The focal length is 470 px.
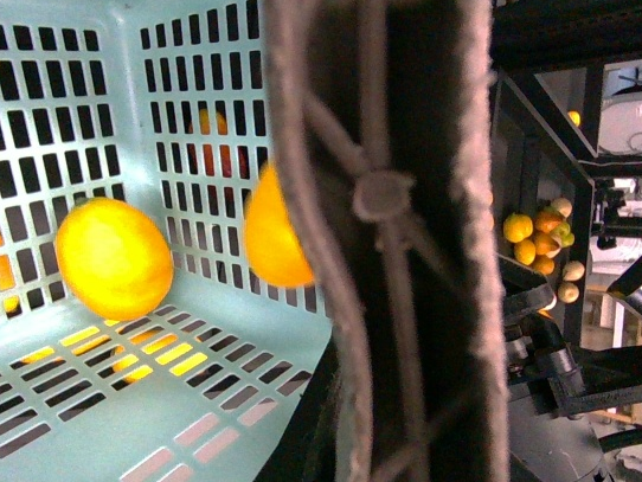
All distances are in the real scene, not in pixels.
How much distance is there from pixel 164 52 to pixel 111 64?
0.037 m

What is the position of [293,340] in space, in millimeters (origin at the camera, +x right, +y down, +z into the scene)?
(-17, 60, 286)

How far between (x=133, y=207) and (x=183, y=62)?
3.86 inches

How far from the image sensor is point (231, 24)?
0.854ft

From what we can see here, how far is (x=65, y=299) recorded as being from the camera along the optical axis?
0.984 feet

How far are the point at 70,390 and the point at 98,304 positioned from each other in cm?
5.6

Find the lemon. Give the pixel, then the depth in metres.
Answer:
(115,257), 0.290 metres

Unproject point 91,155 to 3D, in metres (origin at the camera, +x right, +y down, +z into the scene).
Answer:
(-0.147, -0.055, 0.303)

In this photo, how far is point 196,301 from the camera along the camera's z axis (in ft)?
1.077

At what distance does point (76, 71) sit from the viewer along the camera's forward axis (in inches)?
11.34

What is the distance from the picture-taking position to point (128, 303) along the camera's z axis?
0.302 meters

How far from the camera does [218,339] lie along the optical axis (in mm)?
295

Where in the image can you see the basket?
(63, 449)

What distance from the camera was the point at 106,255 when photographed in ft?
0.945

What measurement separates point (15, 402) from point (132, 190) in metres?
0.145

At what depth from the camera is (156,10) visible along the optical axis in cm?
28.1
